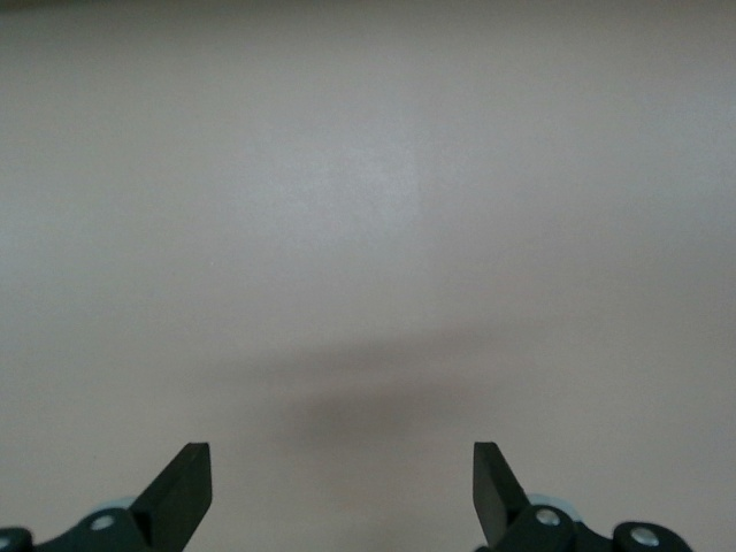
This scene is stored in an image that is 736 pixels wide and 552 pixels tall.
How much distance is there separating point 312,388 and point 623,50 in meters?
0.580

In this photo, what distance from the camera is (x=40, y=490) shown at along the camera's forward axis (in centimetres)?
57.1

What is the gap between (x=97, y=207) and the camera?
54.9 centimetres

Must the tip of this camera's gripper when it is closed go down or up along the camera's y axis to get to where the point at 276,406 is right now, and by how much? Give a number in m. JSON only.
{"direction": "down", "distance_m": 0.099}

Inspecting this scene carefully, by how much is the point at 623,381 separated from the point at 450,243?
294 mm

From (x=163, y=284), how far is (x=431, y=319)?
341 millimetres

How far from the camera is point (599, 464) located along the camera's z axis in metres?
0.587

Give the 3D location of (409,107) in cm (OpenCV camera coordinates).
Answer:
(4.8, -21.5, 55.1)

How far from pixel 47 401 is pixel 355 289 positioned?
1.375 ft

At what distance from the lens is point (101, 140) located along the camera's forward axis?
0.544 m

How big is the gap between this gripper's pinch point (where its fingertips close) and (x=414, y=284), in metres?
0.411

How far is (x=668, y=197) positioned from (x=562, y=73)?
20.9cm

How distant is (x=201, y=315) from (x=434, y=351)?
0.298m

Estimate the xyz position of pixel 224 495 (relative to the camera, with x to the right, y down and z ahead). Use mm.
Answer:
(-191, 279, 577)

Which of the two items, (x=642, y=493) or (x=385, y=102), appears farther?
(x=642, y=493)

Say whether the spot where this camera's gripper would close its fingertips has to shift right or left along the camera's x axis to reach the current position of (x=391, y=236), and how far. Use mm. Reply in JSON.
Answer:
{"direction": "right", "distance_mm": 35}

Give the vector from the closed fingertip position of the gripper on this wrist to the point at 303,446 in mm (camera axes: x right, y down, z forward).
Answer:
(-78, 152, 411)

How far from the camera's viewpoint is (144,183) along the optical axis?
1.801ft

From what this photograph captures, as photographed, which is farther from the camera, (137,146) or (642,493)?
(642,493)

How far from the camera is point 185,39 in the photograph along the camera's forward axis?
1.768 feet

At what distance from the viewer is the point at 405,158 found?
1.822ft

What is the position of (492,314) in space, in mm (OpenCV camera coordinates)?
(155, 43, 571)

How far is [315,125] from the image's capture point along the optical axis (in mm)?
550

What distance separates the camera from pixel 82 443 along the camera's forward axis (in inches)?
22.37

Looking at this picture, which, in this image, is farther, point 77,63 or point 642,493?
point 642,493
